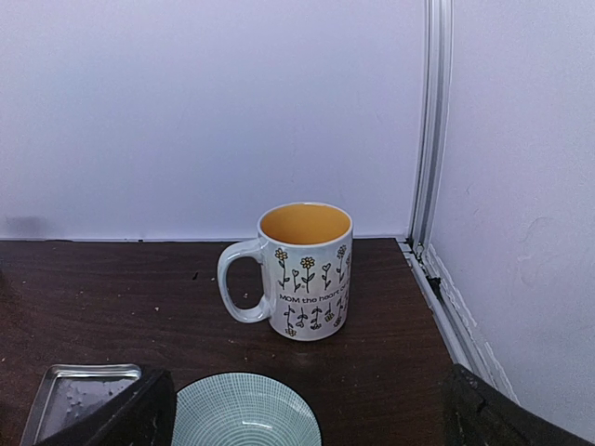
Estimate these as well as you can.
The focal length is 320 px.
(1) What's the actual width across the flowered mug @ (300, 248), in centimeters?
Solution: 12 centimeters.
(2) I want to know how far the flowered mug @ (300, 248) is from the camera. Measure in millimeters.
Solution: 249 millimeters.
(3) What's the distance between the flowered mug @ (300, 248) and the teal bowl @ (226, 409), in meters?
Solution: 0.14 meters.
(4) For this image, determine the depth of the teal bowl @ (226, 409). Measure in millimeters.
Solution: 200 millimeters.
